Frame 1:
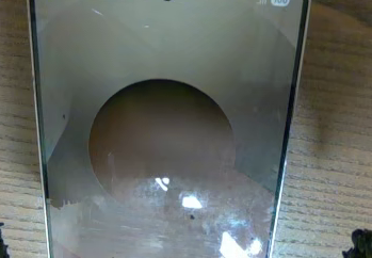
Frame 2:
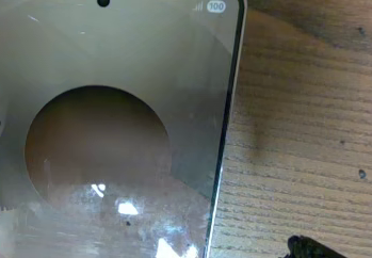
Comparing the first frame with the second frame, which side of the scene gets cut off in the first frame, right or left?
Right.
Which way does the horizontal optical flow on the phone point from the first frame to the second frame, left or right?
Left.
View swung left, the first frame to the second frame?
No.
